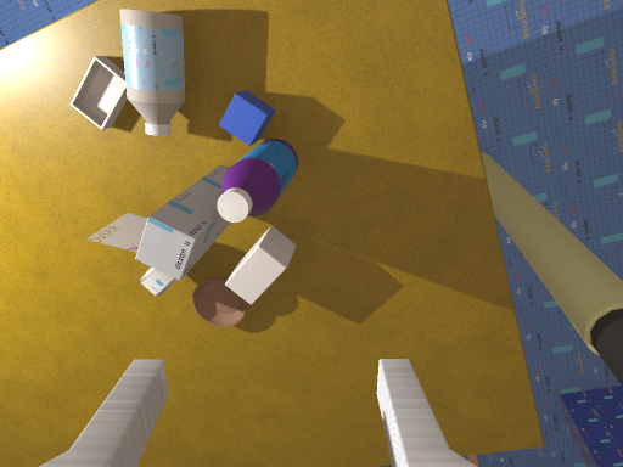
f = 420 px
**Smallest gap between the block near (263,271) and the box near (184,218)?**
4.5 centimetres

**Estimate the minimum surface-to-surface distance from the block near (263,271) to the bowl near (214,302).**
2.5 centimetres

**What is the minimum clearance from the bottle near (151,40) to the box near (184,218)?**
6.6 centimetres

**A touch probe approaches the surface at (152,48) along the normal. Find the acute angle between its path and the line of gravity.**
25 degrees

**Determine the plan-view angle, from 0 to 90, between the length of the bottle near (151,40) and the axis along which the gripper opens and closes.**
85 degrees

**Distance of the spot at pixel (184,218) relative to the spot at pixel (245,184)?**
7.0 centimetres

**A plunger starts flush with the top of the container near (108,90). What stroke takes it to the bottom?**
1.8 centimetres

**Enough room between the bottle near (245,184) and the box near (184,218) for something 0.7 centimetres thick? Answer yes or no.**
yes

